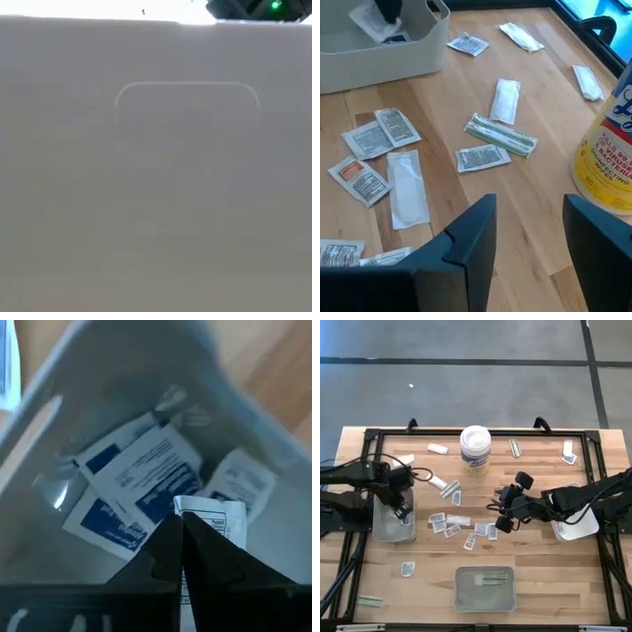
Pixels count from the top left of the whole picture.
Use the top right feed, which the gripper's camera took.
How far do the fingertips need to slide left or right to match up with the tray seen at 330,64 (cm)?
20.7 cm to the left

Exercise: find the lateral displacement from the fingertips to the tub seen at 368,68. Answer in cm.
17.7 cm to the left

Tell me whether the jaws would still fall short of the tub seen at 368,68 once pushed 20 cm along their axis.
yes

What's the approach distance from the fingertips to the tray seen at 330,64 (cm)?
22.6 cm

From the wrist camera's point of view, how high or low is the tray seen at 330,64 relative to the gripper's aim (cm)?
4.2 cm up

